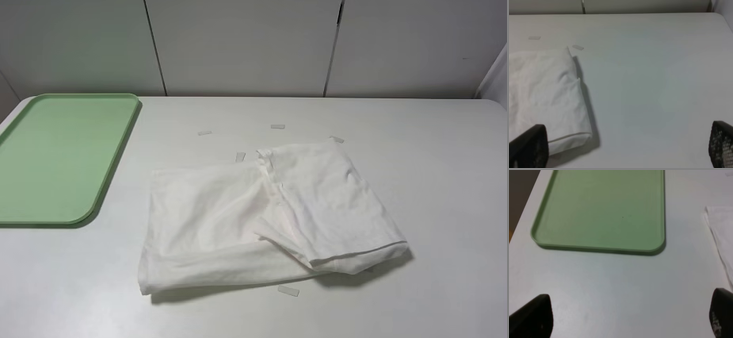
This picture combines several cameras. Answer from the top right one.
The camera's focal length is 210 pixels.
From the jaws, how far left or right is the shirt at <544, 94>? 15.1 cm left
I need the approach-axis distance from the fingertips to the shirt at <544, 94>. approximately 27.5 cm
